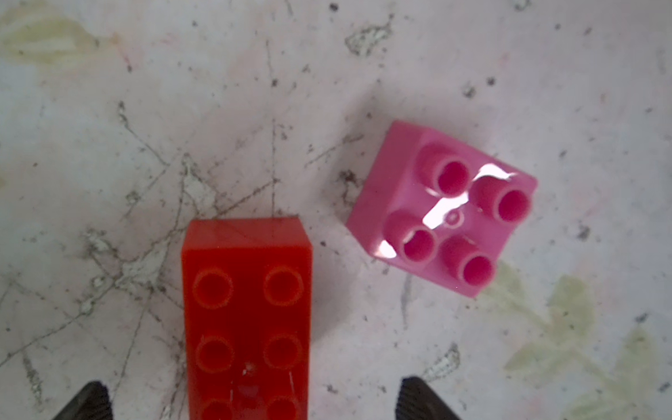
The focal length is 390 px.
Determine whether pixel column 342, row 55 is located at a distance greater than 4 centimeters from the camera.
yes
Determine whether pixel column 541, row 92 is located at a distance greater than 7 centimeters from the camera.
yes
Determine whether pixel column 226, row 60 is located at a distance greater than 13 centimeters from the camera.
no
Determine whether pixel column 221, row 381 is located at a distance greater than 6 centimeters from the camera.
yes
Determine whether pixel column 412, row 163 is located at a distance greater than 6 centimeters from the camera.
yes
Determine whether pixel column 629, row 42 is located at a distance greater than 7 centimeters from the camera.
yes
